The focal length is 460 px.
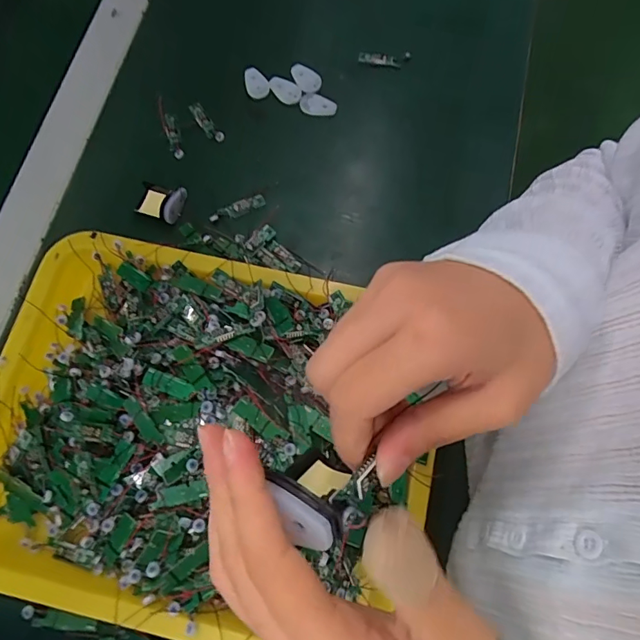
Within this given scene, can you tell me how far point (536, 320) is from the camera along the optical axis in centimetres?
16.0

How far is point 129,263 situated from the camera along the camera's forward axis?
14.52 inches

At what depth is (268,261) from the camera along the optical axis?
15.89 inches

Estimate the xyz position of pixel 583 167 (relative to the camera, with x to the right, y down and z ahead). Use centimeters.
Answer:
(16.4, -9.6, 28.8)

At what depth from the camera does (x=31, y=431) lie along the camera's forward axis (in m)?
0.341

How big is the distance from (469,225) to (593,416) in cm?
26.9

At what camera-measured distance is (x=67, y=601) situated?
30.4 cm

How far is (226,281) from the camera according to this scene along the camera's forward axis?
363 millimetres

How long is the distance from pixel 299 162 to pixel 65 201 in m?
0.215

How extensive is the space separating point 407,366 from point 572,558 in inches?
4.89

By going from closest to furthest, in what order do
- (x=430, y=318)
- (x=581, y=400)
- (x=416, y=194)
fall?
(x=430, y=318)
(x=581, y=400)
(x=416, y=194)

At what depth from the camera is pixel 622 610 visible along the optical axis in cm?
17.6

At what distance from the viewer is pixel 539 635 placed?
206mm

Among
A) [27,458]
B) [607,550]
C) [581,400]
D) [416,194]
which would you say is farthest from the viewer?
[416,194]

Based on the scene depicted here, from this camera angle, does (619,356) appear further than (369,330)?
Yes

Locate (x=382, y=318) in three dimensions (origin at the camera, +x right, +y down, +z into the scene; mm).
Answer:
(21, -1, 155)

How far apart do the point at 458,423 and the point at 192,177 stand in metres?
0.360

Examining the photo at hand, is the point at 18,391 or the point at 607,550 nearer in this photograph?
the point at 607,550

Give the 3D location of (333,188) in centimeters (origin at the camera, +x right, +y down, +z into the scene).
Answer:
(1.3, -12.2, 43.0)

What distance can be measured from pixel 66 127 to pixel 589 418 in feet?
1.687

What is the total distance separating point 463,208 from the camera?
444 millimetres

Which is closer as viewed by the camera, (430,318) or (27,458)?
(430,318)

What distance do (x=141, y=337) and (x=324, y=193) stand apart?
0.678ft
